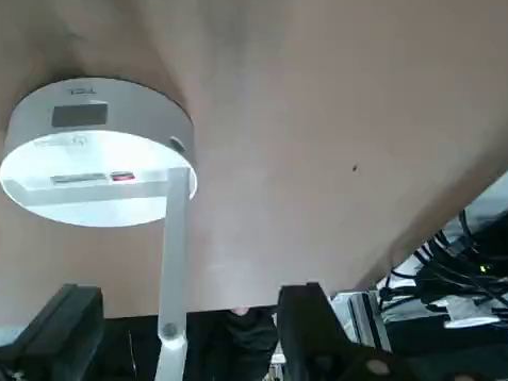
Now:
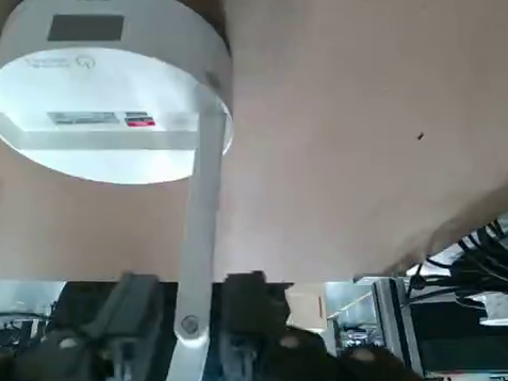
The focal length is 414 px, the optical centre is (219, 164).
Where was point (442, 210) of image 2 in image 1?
[391, 226]
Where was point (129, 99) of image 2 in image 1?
[113, 162]
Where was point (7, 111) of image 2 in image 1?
[17, 177]
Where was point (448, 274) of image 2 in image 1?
[414, 284]
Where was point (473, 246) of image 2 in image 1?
[427, 256]
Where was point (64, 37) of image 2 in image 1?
[63, 124]
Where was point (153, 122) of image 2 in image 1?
[133, 177]
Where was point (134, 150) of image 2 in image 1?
[119, 200]
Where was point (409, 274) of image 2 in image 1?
[379, 287]
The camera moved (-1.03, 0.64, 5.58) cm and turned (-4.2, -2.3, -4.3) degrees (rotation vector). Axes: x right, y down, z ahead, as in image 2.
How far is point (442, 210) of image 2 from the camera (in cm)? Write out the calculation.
Match in image 1: (391, 226)
Lens distortion: small
With the camera's turn undone = (391, 226) rotated by (4.2, 2.3, 4.3) degrees = (405, 209)
Shift in x = 405 - 442 = -37 px
Pixels from centre = 405 - 219 = 186 px
Depth = (focal length · move right - pixels from centre · move ahead) / shift = (414 · (-1.03) - 186 · 5.58) / (-37) = (-426.42 - 1037.88) / (-37) = -1464.3 / (-37) = 39.6 cm
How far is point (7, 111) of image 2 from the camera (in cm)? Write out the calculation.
Match in image 1: (17, 177)
Lens distortion: small
With the camera's turn undone = (17, 177) rotated by (4.2, 2.3, 4.3) degrees = (38, 132)
Shift in x = 38 - 7 = 31 px
Pixels from centre = 38 - 219 = -181 px
Depth = (focal length · move right - pixels from centre · move ahead) / shift = (414 · (-1.03) - (-181) · 5.58) / 31 = (-426.42 - (-1009.98)) / 31 = 583.56 / 31 = 18.8 cm
